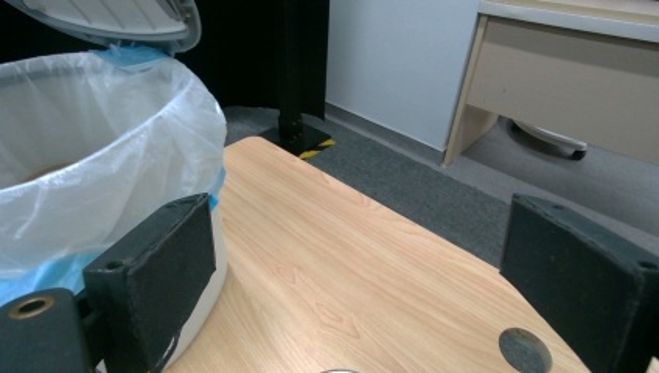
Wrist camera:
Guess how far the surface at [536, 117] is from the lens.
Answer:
127.5 centimeters
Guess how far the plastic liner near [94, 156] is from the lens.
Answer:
18.4 centimeters
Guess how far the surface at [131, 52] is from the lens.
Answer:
29.7 centimeters
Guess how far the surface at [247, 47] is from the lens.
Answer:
168.4 centimeters
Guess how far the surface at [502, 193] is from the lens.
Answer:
146.6 centimeters
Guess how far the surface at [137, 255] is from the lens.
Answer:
6.3 centimeters
